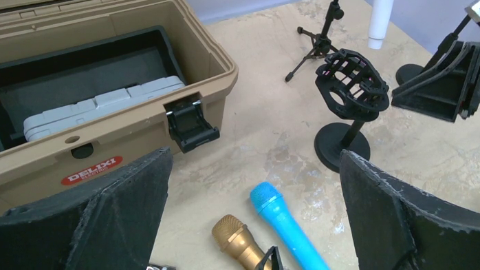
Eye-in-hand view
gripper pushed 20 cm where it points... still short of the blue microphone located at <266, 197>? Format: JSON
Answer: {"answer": false}
